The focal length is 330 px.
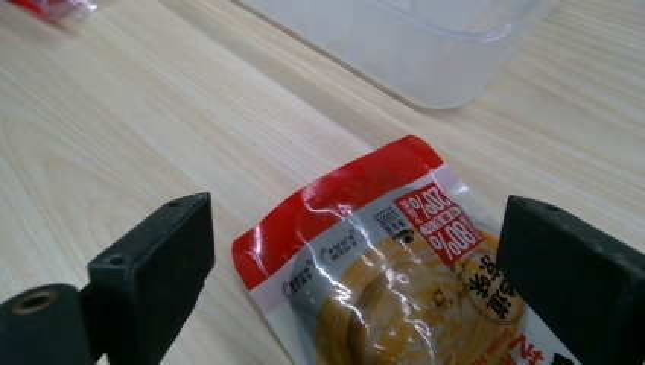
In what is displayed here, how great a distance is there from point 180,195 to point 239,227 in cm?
3.3

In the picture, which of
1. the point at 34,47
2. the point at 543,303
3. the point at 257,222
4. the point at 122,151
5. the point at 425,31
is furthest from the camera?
the point at 34,47

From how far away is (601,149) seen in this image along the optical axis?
5.77 inches

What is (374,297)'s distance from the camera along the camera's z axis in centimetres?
10.7

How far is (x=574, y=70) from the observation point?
0.17 meters

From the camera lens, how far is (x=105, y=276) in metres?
0.06

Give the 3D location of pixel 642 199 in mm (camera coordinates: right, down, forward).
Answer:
(131, 7, 135)

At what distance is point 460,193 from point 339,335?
0.230 feet

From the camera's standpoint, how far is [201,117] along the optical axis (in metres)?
0.17

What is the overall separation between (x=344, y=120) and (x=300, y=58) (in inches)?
1.96

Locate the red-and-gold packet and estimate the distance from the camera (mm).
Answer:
(381,251), 114 mm

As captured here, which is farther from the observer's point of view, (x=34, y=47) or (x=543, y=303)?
(x=34, y=47)

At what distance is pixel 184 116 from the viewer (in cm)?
16.9

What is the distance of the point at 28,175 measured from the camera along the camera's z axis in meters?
0.16

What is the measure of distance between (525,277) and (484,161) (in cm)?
7.6

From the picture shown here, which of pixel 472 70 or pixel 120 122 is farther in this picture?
pixel 120 122

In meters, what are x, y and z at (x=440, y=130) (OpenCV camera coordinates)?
(0.056, -0.025, 0.156)

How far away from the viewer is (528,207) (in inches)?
3.19
